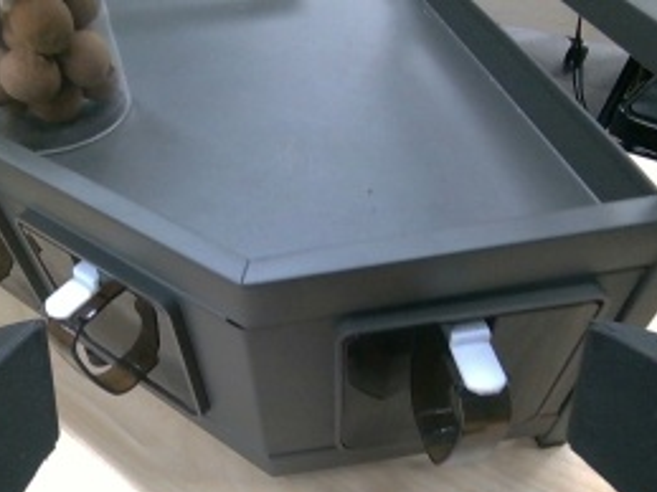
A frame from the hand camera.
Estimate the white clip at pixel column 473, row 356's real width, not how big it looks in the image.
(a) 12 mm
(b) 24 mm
a

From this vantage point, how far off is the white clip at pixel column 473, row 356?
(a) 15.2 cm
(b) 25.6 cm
a

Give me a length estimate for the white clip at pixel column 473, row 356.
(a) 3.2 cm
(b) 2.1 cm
b

